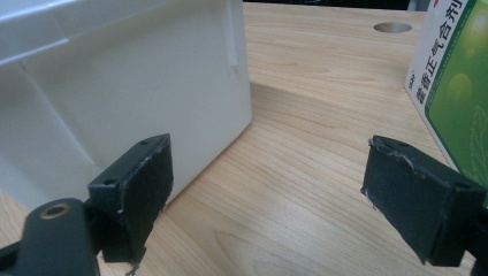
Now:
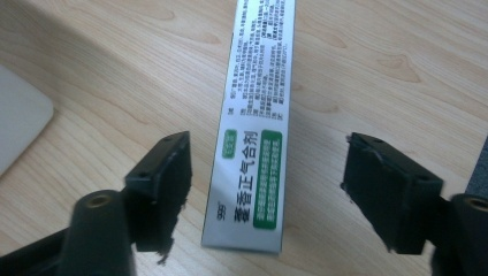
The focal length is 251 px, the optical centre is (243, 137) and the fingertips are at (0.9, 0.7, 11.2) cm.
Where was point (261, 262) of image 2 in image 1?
out of view
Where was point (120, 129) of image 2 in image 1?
[310, 132]
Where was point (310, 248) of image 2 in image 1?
out of view
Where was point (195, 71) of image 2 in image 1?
[362, 96]
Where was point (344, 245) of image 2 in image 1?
out of view
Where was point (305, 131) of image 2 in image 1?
out of view
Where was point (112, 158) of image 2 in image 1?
[310, 151]
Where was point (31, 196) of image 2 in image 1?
[237, 180]
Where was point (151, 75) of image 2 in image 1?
[324, 99]
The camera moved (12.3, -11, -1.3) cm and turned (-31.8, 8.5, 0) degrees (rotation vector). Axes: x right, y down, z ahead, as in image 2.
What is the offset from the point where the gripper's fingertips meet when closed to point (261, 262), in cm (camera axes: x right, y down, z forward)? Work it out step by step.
In image 1: out of view, so can't triangulate
Estimated depth ≈ 16.7 cm
Right of the camera = (x − centre x) × depth / focal length = (261 − 243) × 16.7 / 251 = 1.2 cm
Down from the camera = (y − centre y) × depth / focal length = (262 − 137) × 16.7 / 251 = 8.3 cm
Offset = (right, down, depth) − fingertips = (1.2, 8.3, 16.7) − (0.9, 0.7, 11.2) = (0.3, 7.6, 5.5) cm
Between the fingers? no
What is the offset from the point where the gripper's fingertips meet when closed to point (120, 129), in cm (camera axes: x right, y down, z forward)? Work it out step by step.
In image 1: (310, 132)
Lens distortion: small
Without the rotation = (310, 132) rotated by (31.8, -8.5, 0) degrees = (279, -23)
Disparity in x = 279 − 120 = 159 px
Pixels from centre = 279 − 243 = 36 px
Depth = (focal length × move right − pixels from centre × move ahead) / disparity = (251 × 12.3 − 36 × (-1.3)) / 159 = (3087.3 − (-46.8)) / 159 = 3134.1 / 159 = 19.7 cm
Right of the camera = (x − centre x) × depth / focal length = (120 − 243) × 19.7 / 251 = -9.7 cm
Down from the camera = (y − centre y) × depth / focal length = (129 − 137) × 19.7 / 251 = -0.6 cm
Offset = (right, down, depth) − fingertips = (-9.7, -0.6, 19.7) − (0.9, 0.7, 11.2) = (-10.6, -1.3, 8.5) cm
Between the fingers? no
